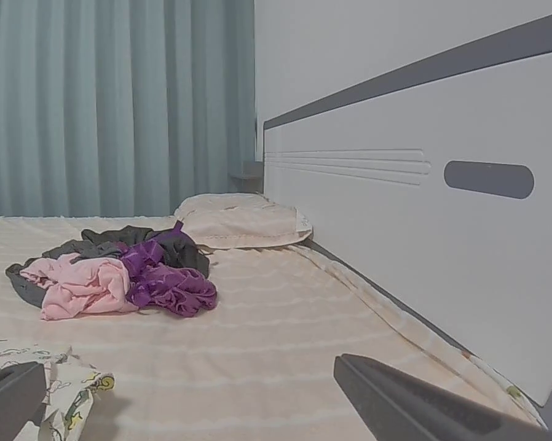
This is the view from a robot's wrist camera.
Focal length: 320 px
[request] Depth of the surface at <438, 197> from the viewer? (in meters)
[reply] about 0.513 m
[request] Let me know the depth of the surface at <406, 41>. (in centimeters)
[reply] about 55.4 cm
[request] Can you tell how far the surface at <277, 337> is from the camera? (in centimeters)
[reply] about 52.8 cm
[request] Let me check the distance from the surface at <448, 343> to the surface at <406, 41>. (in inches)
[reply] about 20.3 in
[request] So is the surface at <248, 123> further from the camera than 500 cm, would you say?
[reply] no
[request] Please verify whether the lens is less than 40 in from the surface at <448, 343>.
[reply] yes
